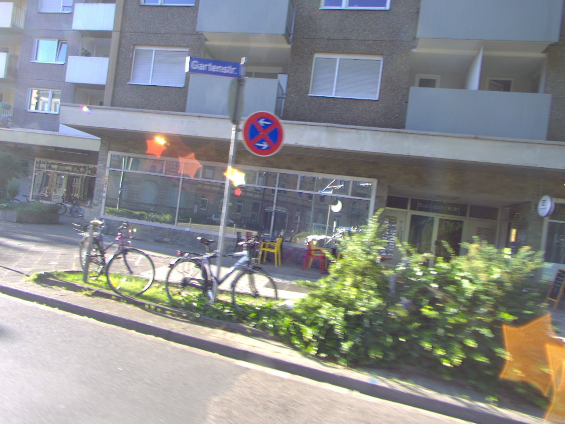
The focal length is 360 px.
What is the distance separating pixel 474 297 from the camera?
3625 mm

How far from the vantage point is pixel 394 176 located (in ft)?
36.9

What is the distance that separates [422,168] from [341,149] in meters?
2.80

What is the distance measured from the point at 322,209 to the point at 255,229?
2362mm

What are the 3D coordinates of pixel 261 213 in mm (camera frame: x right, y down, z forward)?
(-693, 51, 12292)

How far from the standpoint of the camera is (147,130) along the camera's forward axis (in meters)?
11.6

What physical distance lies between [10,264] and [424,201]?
41.3ft

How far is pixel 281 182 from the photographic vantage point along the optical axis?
12.1 metres

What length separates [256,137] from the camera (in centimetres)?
496

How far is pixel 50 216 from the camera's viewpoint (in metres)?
14.9

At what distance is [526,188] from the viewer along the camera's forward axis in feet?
34.2

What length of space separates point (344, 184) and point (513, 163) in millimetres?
4616

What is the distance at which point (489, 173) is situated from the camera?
10497 millimetres

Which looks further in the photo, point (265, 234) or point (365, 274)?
point (265, 234)

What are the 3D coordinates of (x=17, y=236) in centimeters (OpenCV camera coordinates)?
(-770, 69, 1068)

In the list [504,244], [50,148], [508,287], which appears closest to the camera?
[508,287]

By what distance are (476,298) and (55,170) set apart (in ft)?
86.9

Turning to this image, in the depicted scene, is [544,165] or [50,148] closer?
[544,165]

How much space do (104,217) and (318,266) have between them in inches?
316

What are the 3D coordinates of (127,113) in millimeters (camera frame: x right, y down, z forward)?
(-4937, -3023, 11795)

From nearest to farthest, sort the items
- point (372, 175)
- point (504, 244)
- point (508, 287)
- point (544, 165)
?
1. point (508, 287)
2. point (544, 165)
3. point (372, 175)
4. point (504, 244)

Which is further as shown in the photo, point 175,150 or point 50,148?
point 50,148

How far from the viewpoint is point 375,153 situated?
10.1m
